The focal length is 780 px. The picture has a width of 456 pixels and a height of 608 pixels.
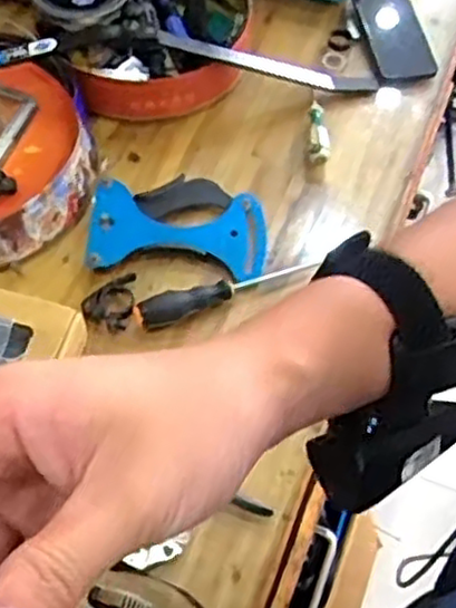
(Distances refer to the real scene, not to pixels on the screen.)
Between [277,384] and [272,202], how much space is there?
711 mm

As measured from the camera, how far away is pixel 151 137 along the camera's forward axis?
37.62 inches

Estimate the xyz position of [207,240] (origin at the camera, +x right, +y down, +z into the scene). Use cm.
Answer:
(-2.3, -7.1, 86.4)

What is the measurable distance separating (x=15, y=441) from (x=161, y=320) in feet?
1.894

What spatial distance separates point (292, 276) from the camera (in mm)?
853

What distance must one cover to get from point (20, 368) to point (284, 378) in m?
0.085

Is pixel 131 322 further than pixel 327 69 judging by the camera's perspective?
No

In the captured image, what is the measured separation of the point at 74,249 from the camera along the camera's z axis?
842 millimetres

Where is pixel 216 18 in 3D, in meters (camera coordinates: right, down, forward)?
(-0.016, -0.410, 1.107)

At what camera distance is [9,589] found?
0.206 meters

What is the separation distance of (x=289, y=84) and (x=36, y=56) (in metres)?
0.315

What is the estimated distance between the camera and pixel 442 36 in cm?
113.0

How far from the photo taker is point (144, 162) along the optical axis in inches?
37.69

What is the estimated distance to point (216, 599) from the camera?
2.208 ft

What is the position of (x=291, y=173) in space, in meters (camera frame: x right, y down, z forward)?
(0.077, -0.159, 0.940)

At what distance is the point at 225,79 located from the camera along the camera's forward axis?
3.406 ft

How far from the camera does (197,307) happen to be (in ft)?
2.649

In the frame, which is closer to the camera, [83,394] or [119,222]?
[83,394]

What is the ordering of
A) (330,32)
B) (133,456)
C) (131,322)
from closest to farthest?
(133,456) → (131,322) → (330,32)

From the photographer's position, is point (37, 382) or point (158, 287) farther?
point (158, 287)

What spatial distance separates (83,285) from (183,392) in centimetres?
58.7

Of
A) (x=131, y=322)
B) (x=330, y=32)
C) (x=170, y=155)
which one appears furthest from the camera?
(x=330, y=32)

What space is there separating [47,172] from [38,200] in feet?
0.219
